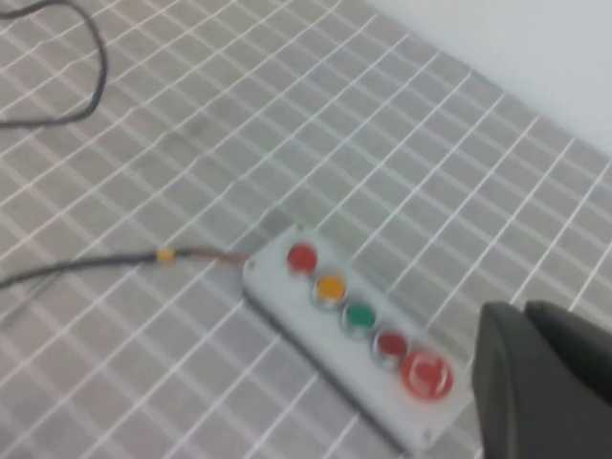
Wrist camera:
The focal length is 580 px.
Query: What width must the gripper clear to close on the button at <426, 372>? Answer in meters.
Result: 0.039 meters
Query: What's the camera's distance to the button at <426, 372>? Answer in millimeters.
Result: 432 millimeters
